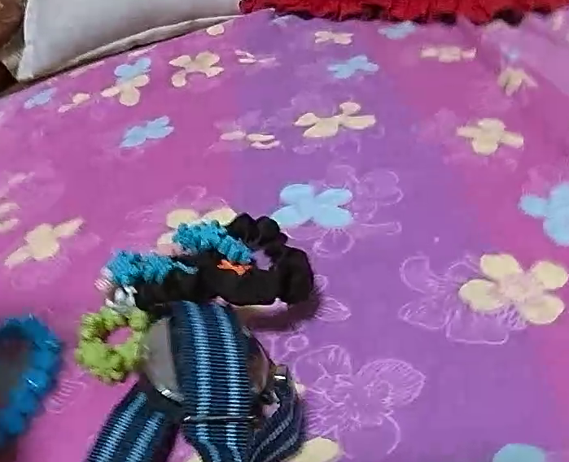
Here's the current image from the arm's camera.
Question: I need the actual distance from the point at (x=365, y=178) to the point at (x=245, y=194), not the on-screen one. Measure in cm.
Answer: about 5.8 centimeters

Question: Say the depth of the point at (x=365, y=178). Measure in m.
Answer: about 0.240 meters

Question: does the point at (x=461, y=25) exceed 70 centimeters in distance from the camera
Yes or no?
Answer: no

